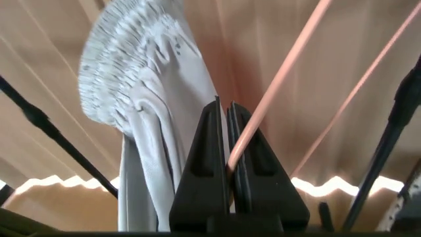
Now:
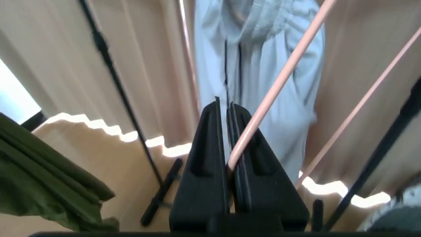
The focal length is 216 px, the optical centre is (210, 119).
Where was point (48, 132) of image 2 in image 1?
[21, 203]
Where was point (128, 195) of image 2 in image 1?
out of view
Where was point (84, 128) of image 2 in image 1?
[61, 189]
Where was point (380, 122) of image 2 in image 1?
[363, 111]
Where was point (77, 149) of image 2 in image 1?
[58, 213]
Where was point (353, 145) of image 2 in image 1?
[342, 138]
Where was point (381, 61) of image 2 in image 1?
[348, 54]
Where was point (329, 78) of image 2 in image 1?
[301, 81]
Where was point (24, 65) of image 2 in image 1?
out of view
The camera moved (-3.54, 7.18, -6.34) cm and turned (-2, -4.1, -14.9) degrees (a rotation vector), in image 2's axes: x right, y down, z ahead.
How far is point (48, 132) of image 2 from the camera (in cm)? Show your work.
Same point in image 1: (21, 203)
Lens distortion: small
Corrected for the turn = (21, 203) rotated by (2, 4.1, 14.9) degrees = (35, 144)
Parallax in x = 35 - 48 = -13 px
Pixels from centre = 35 - 210 = -175 px
Depth = (focal length * move right - pixels from centre * move ahead) / parallax = (216 * (-3.54) - (-175) * (-6.34)) / (-13) = (-764.64 - 1109.5) / (-13) = -1874.14 / (-13) = 144.2 cm
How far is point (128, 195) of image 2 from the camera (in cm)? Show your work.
Same point in image 1: out of view, so can't triangulate
Depth by eye: about 106.2 cm
